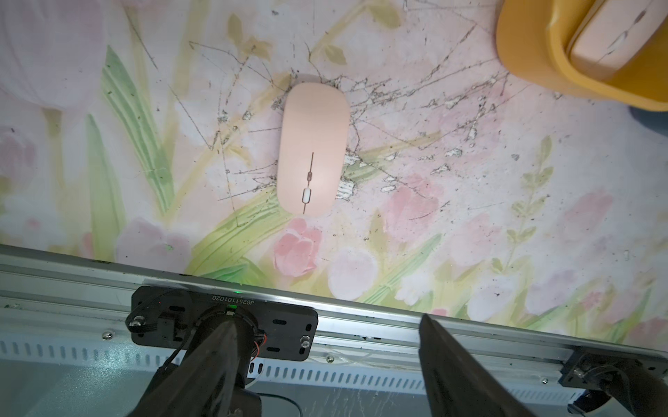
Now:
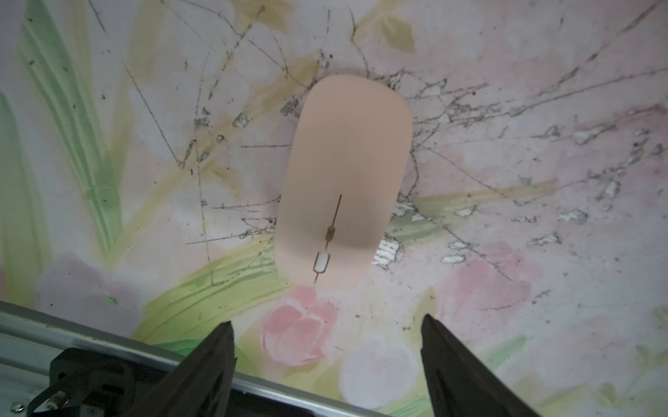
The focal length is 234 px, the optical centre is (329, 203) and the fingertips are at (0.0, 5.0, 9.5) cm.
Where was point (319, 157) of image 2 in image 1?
[298, 132]
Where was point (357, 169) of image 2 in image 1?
[320, 136]
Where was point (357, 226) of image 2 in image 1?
[325, 170]
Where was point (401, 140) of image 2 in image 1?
[343, 117]
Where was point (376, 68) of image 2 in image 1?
[325, 75]
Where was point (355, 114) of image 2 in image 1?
[315, 105]
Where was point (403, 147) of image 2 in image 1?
[344, 121]
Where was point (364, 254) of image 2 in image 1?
[332, 189]
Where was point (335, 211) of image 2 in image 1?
[310, 162]
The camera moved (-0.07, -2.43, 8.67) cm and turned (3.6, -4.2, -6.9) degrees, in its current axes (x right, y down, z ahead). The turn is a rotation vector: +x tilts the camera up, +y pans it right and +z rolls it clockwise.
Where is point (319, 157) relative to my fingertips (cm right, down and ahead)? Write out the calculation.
Same point in image 1: (298, 132)
Lens distortion: small, but non-square pixels can throw off triangulation
Depth: about 10.9 cm
Right of the camera = (x - centre x) * depth / focal length = (319 - 329) * 10.9 / 234 = -0.5 cm
Down from the camera = (y - centre y) * depth / focal length = (157 - 203) * 10.9 / 234 = -2.1 cm
From the fingertips = (right, down, depth) - fingertips = (-0.5, -2.1, 10.9) - (0.0, 5.0, 9.5) = (-0.5, -7.1, 1.4) cm
If I closed now, would that point be between the fingertips? no
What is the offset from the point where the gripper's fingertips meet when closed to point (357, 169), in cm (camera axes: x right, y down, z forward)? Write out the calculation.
Same point in image 1: (320, 136)
Lens distortion: small, but non-square pixels can throw off triangulation
Depth: about 10.9 cm
Right of the camera = (x - centre x) * depth / focal length = (357 - 329) * 10.9 / 234 = 1.3 cm
Down from the camera = (y - centre y) * depth / focal length = (169 - 203) * 10.9 / 234 = -1.6 cm
From the fingertips = (right, down, depth) - fingertips = (1.3, -1.6, 10.9) - (0.0, 5.0, 9.5) = (1.3, -6.6, 1.4) cm
If I closed now, would that point be between the fingertips? no
